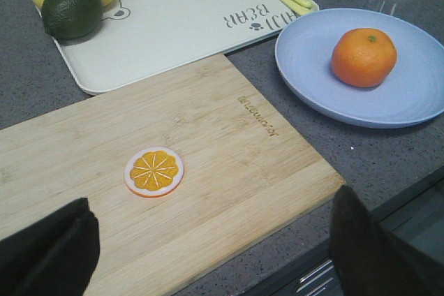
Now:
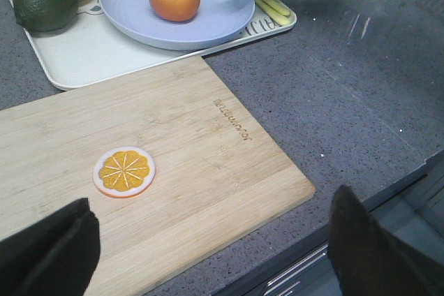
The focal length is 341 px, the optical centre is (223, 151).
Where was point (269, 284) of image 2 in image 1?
[301, 280]
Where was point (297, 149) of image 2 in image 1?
[326, 143]
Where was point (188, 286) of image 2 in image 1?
[221, 283]
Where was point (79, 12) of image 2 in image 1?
[104, 18]
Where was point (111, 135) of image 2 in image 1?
[139, 137]
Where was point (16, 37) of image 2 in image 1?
[45, 46]
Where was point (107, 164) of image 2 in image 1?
[137, 165]
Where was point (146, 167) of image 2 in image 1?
[175, 167]
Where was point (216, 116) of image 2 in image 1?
[241, 113]
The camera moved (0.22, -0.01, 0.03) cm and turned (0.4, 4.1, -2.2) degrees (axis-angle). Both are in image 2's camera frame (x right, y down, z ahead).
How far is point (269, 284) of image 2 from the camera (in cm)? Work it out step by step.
Same point in image 1: (301, 280)
Lens distortion: small
Without the rotation = (301, 280) rotated by (-0.4, -4.1, 2.2) degrees = (271, 283)
Disparity in x = 271 - 269 = 2 px, too small to triangulate
Estimated depth ≈ 37.2 cm
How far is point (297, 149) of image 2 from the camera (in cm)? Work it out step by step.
Same point in image 1: (326, 143)
Lens distortion: small
Without the rotation = (326, 143) rotated by (-0.4, -4.1, 2.2) degrees = (300, 149)
Disparity in x = 300 - 297 = 3 px, too small to triangulate
Estimated depth ≈ 38.9 cm
